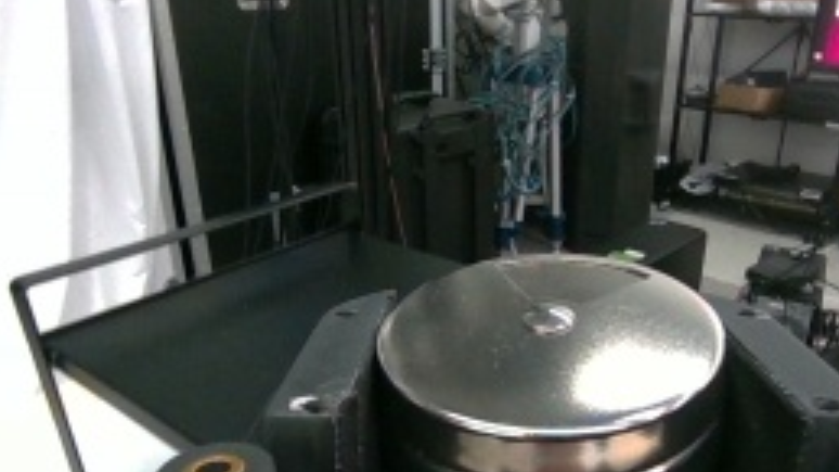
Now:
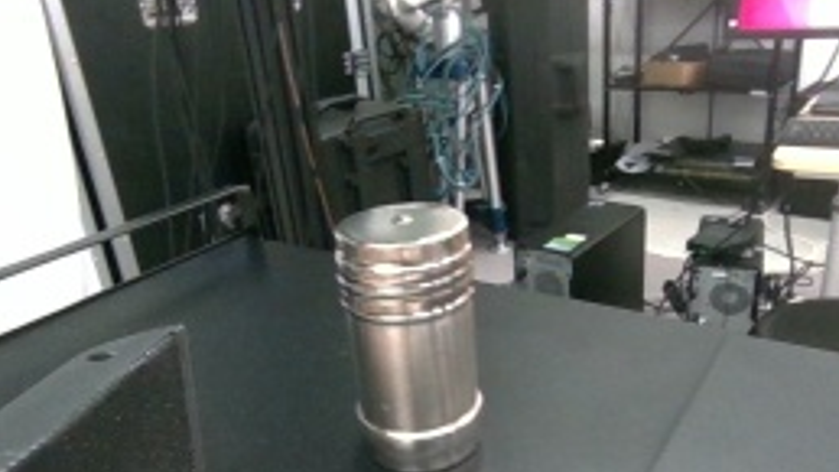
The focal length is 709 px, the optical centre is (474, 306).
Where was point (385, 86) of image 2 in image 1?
[458, 84]
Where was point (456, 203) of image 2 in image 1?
[517, 206]
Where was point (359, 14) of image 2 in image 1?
[441, 12]
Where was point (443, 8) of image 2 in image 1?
[525, 13]
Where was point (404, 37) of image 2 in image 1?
[483, 38]
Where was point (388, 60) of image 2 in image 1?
[464, 59]
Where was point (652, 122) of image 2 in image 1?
[720, 144]
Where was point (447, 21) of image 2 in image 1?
[527, 26]
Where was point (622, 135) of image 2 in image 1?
[689, 154]
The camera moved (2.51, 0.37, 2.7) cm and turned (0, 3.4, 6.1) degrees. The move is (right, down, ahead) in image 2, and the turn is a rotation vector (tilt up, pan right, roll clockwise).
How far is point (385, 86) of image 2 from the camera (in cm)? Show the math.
Match in image 1: (458, 84)
Lens distortion: small
Without the rotation = (458, 84) rotated by (0, -3.4, -6.1) degrees = (392, 88)
Shift in x = 392 − 385 = 7 px, too small to triangulate
Estimated depth ≈ 248.5 cm
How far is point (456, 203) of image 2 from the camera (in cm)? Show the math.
Match in image 1: (517, 206)
Lens distortion: small
Without the rotation = (517, 206) rotated by (0, -3.4, -6.1) degrees = (464, 204)
Shift in x = 464 − 456 = 8 px, too small to triangulate
Estimated depth ≈ 241.0 cm
